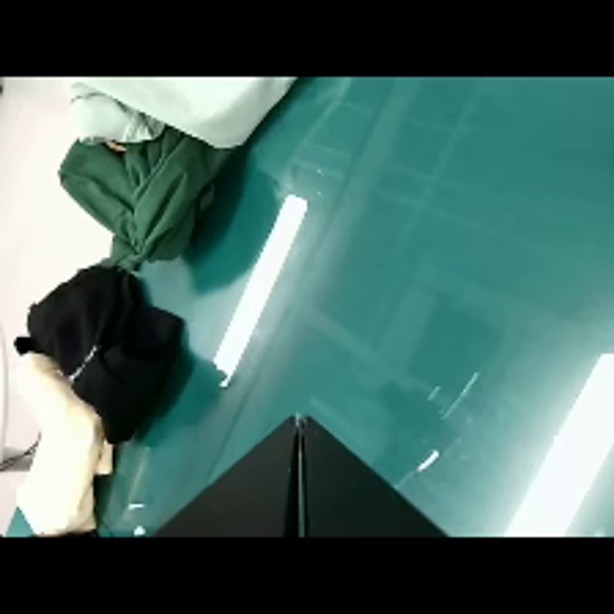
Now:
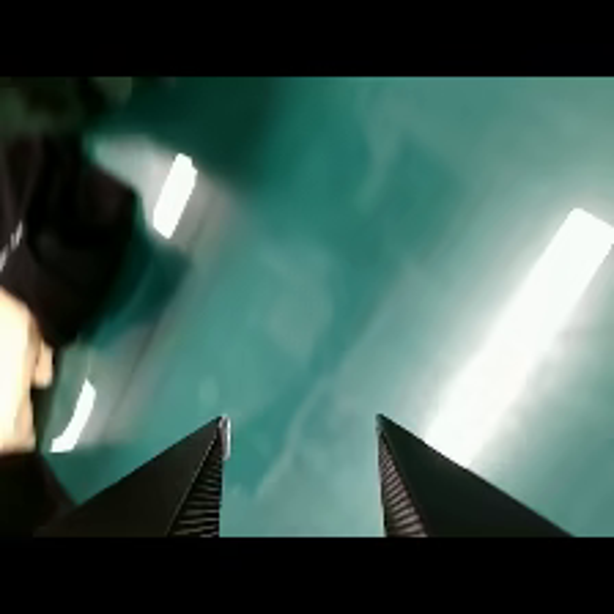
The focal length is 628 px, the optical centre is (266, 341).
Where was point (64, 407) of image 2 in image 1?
[121, 494]
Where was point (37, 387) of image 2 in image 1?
[98, 476]
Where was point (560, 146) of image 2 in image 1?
[482, 252]
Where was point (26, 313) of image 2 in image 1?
[92, 415]
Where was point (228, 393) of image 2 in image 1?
hidden
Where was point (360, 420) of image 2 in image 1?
hidden
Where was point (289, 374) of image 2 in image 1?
hidden
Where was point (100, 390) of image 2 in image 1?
[150, 476]
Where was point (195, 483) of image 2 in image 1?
on the gripper
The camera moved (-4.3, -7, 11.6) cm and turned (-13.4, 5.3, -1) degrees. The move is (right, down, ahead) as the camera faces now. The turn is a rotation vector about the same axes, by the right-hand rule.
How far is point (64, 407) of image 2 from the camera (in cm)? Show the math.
Same point in image 1: (121, 494)
Lens distortion: small
Corrected for the turn = (121, 494) rotated by (13.4, -5.3, 1) degrees = (62, 343)
Disparity in y = 343 - 407 = -64 px
Pixels from centre = 343 - 341 = 2 px
Depth = (focal length · move down - pixels from centre · move ahead) / disparity = (628 · (-7) - 2 · 11.6) / (-64) = (-4396 - 23.2) / (-64) = -4419.2 / (-64) = 69.0 cm
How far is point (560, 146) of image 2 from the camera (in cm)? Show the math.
Same point in image 1: (482, 252)
Lens distortion: small
Corrected for the turn = (482, 252) rotated by (13.4, -5.3, 1) degrees = (433, 102)
Disparity in x = 433 - 560 = -127 px
Pixels from centre = 433 - 266 = 167 px
Depth = (focal length · move right - pixels from centre · move ahead) / disparity = (628 · (-4.3) - 167 · 11.6) / (-127) = (-2700.4 - 1937.2) / (-127) = -4637.6 / (-127) = 36.5 cm
